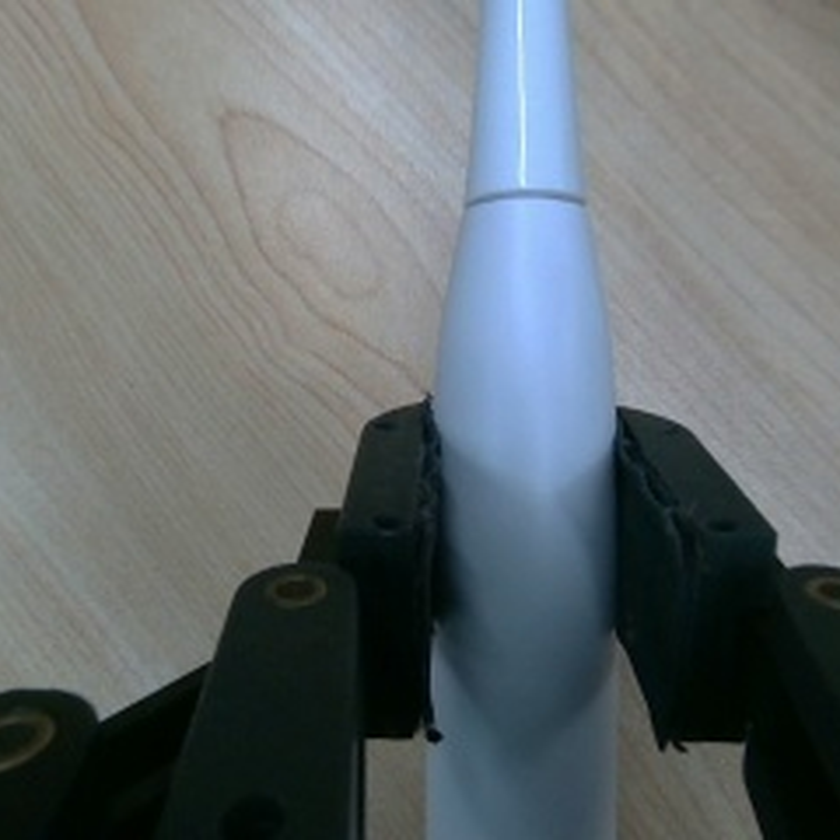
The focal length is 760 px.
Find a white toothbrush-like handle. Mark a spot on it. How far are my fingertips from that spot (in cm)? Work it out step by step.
Where the fingertips would meet: pixel (513, 463), depth ≈ 11.2 cm
White toothbrush-like handle: pixel (523, 330), depth ≈ 9.0 cm
Ahead = object depth − fingertip depth = 9.0 − 11.2 = -2.2 cm
Right of the fingertips ≈ -0.1 cm
Down from the fingertips ≈ -1.7 cm
Straight-line distance = √(ahead² + right² + down²) = √((-2.2)² + (-0.1)² + (-1.7)²) = 2.8 cm
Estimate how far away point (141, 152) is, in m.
0.14
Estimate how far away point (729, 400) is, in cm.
13.2
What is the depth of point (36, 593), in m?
0.14
